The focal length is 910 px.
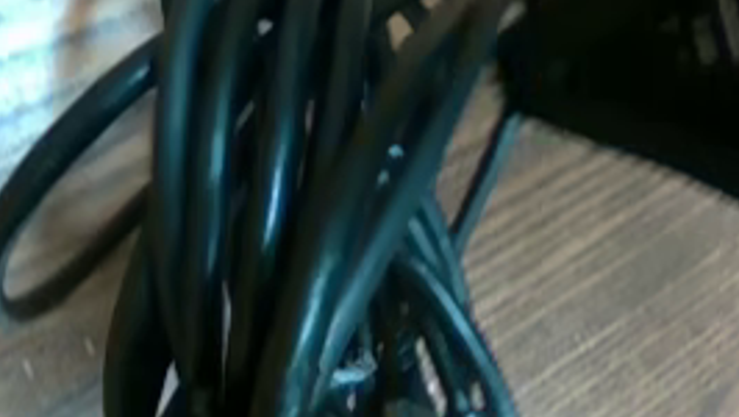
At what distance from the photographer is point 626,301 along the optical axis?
242 millimetres

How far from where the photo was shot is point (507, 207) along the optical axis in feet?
0.752

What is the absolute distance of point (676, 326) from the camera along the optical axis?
24.8 centimetres

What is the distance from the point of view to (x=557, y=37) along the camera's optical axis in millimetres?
156

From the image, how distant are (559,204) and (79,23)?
0.126 m

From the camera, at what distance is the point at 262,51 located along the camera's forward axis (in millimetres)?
109

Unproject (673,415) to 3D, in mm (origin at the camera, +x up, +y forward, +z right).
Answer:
(-52, 246, 77)

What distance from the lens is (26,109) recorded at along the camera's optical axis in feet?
0.601

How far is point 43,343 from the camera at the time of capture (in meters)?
0.184

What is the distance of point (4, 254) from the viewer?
0.178 m

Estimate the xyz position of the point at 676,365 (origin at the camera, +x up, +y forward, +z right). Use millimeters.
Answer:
(-40, 247, 78)

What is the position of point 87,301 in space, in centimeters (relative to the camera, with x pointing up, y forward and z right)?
(-1.9, 18.8, -6.0)

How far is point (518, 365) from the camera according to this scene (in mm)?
228
